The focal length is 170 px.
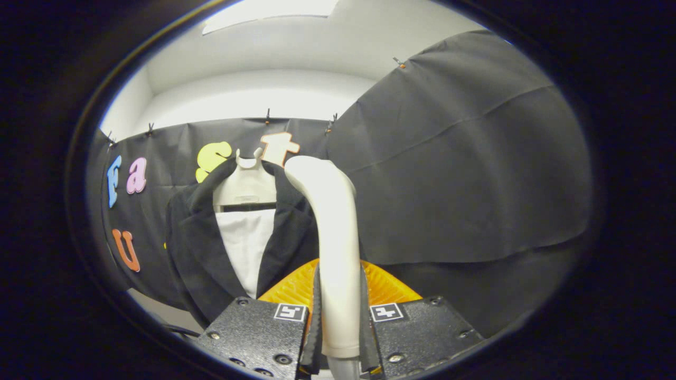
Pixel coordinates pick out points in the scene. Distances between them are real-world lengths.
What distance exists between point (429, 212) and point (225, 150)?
0.835m

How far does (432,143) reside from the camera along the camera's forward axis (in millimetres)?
380

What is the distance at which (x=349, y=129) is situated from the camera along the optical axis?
70.9 cm

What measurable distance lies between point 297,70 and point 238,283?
143.1cm

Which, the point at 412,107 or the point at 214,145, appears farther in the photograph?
the point at 214,145

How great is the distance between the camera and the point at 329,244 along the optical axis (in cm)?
11.9

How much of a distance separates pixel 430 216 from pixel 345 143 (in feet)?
1.713

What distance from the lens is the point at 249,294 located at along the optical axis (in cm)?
20.3

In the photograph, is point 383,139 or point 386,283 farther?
point 383,139

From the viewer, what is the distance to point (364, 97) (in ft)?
2.001

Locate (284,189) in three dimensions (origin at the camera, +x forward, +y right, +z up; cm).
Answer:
(29.2, -10.4, 0.7)

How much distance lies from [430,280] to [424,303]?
419 millimetres

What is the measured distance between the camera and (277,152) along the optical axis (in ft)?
2.442

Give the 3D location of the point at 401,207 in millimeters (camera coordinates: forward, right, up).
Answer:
(469, 169, -48)

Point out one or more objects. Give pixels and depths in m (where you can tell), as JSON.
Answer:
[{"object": "steamer handle", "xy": [338, 248], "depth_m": 0.116}, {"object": "black jacket", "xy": [195, 248]}]

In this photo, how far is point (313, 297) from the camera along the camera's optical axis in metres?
0.080

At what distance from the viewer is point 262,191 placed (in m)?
0.297

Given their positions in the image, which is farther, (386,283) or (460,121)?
(460,121)
